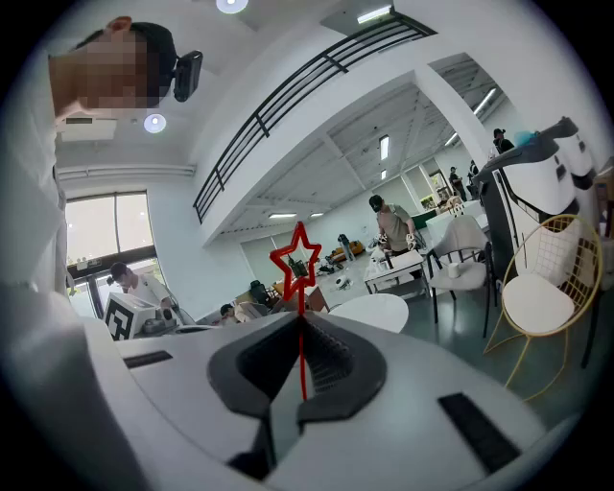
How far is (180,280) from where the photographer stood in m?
2.641

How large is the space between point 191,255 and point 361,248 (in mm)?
5996

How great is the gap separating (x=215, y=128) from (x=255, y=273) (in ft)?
13.818

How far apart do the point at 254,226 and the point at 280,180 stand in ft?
8.254

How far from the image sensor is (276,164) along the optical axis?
1859 mm

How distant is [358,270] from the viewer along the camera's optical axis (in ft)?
14.033

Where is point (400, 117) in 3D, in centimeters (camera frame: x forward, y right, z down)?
(197.8, 182.1, -234.6)

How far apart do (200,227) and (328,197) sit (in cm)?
426.8

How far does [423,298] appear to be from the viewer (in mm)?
1401

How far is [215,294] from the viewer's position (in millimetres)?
3174

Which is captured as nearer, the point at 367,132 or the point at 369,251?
the point at 367,132

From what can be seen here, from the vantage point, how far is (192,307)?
2.608 metres

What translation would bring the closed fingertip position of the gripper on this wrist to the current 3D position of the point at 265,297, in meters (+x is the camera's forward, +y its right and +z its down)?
(4.042, -1.240, 1.747)

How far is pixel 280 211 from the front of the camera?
4.499 meters

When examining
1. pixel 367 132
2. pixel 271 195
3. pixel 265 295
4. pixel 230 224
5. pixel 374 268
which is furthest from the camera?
pixel 265 295

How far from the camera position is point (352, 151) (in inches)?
98.71

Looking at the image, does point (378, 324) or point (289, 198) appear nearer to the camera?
point (378, 324)

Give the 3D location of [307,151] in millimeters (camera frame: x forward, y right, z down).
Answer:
(2274, 26, -1506)

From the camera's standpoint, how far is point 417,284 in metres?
1.442

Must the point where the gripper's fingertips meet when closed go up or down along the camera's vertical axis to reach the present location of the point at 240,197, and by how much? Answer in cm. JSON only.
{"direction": "up", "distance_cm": 77.4}

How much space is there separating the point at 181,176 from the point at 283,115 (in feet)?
12.114

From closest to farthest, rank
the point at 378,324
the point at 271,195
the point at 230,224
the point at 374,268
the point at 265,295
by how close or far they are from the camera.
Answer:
the point at 378,324, the point at 374,268, the point at 271,195, the point at 230,224, the point at 265,295

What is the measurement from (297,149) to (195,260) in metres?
3.460

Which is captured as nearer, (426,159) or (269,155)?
(269,155)

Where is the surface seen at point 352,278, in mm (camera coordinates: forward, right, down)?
(3921, 1325, 1127)

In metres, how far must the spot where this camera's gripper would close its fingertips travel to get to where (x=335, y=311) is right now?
0.891

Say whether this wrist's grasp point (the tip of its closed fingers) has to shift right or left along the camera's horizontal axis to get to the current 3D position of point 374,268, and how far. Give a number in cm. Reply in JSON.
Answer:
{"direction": "right", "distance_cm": 88.9}
